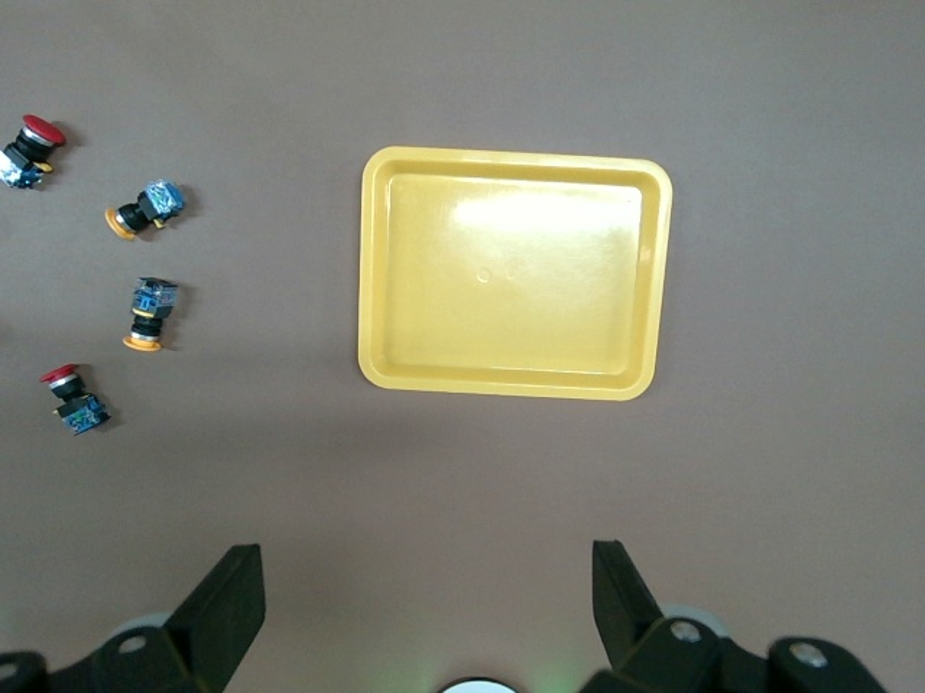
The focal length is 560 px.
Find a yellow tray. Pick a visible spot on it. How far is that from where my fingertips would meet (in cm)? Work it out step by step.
Where the fingertips would meet: pixel (429, 552), depth ≈ 16.4 cm
Yellow tray: pixel (512, 267), depth ≈ 63.9 cm
Ahead = object depth - fingertip depth = 63.9 - 16.4 = 47.5 cm
Right of the fingertips ≈ 6.4 cm
Down from the fingertips ≈ -15.2 cm
Straight-line distance = sqrt(ahead^2 + right^2 + down^2) = sqrt(47.5^2 + 6.4^2 + (-15.2)^2) = 50.3 cm
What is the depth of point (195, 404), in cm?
67.2
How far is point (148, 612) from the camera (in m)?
0.715
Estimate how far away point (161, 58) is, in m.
0.612
